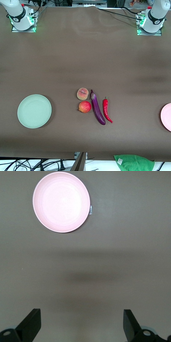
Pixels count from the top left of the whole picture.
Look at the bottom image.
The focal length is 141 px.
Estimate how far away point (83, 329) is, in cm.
62.5
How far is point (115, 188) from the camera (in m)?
0.490
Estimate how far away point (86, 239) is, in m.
0.533
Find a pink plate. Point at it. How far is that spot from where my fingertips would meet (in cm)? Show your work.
Where the fingertips would meet: at (82, 312), depth ≈ 16.4 cm
Pink plate: at (61, 202), depth ≈ 50.1 cm
Ahead = object depth - fingertip depth = 50.1 - 16.4 = 33.7 cm
Right of the fingertips ≈ -9.7 cm
Down from the fingertips ≈ -26.5 cm
Total distance = sqrt(ahead^2 + right^2 + down^2) = sqrt(33.7^2 + (-9.7)^2 + (-26.5)^2) = 44.0 cm
